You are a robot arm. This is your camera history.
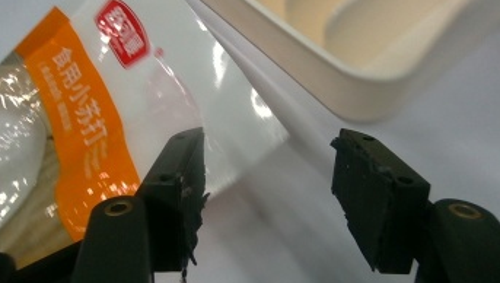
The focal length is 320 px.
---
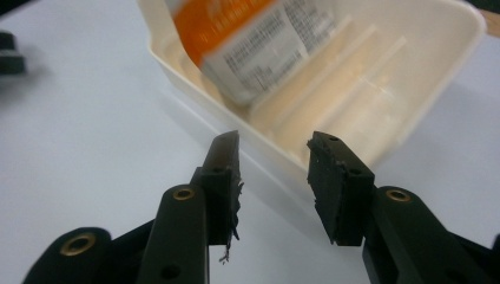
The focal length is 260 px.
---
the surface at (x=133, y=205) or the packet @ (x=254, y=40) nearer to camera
The packet @ (x=254, y=40)
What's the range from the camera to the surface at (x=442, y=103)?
About 23.8 centimeters
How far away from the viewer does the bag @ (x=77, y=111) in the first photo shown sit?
About 16.7 centimeters
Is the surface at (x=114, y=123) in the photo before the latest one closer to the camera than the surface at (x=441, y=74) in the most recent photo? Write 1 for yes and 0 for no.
1
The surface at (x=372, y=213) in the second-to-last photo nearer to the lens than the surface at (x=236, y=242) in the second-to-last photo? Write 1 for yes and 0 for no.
1
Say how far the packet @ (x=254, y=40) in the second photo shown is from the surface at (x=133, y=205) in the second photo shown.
About 16.7 centimeters
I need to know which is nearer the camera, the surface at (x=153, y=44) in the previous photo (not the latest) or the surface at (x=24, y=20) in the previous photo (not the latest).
The surface at (x=153, y=44) in the previous photo (not the latest)
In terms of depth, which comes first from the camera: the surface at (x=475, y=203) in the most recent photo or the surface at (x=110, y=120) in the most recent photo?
The surface at (x=475, y=203) in the most recent photo
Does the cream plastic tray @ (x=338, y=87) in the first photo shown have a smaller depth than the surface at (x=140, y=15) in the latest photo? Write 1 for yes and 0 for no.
1
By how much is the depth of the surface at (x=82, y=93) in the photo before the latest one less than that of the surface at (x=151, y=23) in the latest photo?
7.7 centimeters
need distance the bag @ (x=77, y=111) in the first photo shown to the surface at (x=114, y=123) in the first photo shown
About 2.6 centimeters
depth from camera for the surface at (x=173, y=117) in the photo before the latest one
About 15.2 centimeters
